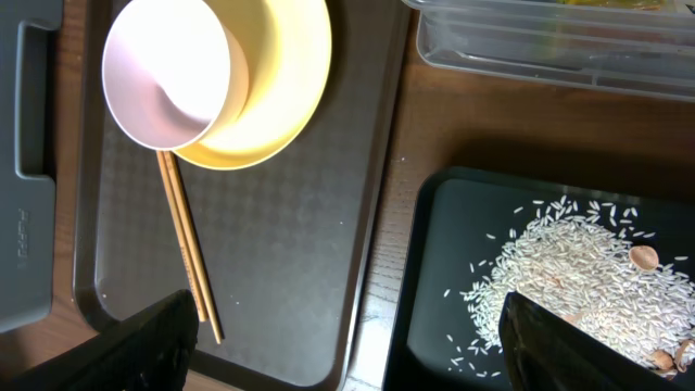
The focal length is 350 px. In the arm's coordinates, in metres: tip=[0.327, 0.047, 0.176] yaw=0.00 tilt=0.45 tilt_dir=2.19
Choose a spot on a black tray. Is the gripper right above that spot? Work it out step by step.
Black tray: at (436, 284)
Going straight down, the gripper lands at: (409, 224)
Gap right in the image ≈ 0.021 m
Gap up in the image ≈ -0.045 m
Image right, in the arm's axes = (cos(yaw), sin(yaw)) = (cos(0.00), sin(0.00)) = (1.000, 0.000)
Image up, in the arm's axes = (-sin(yaw), cos(yaw)) = (0.000, 1.000)
Move = gap right * image right + gap up * image up = 0.021 * (1.000, 0.000) + (-0.045) * (0.000, 1.000) = (0.021, -0.045) m
Target = tip + move = (0.327, 0.047) + (0.021, -0.045) = (0.348, 0.002) m
Length of the move = sqrt(0.021^2 + (-0.045)^2) = 0.050 m
Lined up (within 0.02 m)? 0.050 >= 0.02, so no
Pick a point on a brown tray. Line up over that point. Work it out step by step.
Brown tray: at (293, 250)
Going straight down, the gripper lands at: (409, 224)
Gap right in the image ≈ -0.097 m
Gap up in the image ≈ -0.027 m
Image right, in the arm's axes = (cos(yaw), sin(yaw)) = (cos(0.00), sin(0.00)) = (1.000, 0.000)
Image up, in the arm's axes = (-sin(yaw), cos(yaw)) = (0.000, 1.000)
Move = gap right * image right + gap up * image up = -0.097 * (1.000, 0.000) + (-0.027) * (0.000, 1.000) = (-0.097, -0.027) m
Target = tip + move = (0.327, 0.047) + (-0.097, -0.027) = (0.230, 0.020) m
Length of the move = sqrt((-0.097)^2 + (-0.027)^2) = 0.101 m
Already lined up (within 0.02 m)? 0.101 >= 0.02, so no
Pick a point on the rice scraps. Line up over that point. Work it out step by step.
Rice scraps: at (575, 270)
Going straight down, the gripper lands at: (409, 224)
Gap right in the image ≈ 0.111 m
Gap up in the image ≈ -0.025 m
Image right, in the arm's axes = (cos(yaw), sin(yaw)) = (cos(0.00), sin(0.00)) = (1.000, 0.000)
Image up, in the arm's axes = (-sin(yaw), cos(yaw)) = (0.000, 1.000)
Move = gap right * image right + gap up * image up = 0.111 * (1.000, 0.000) + (-0.025) * (0.000, 1.000) = (0.111, -0.025) m
Target = tip + move = (0.327, 0.047) + (0.111, -0.025) = (0.438, 0.022) m
Length of the move = sqrt(0.111^2 + (-0.025)^2) = 0.114 m
Already lined up (within 0.02 m)? 0.114 >= 0.02, so no
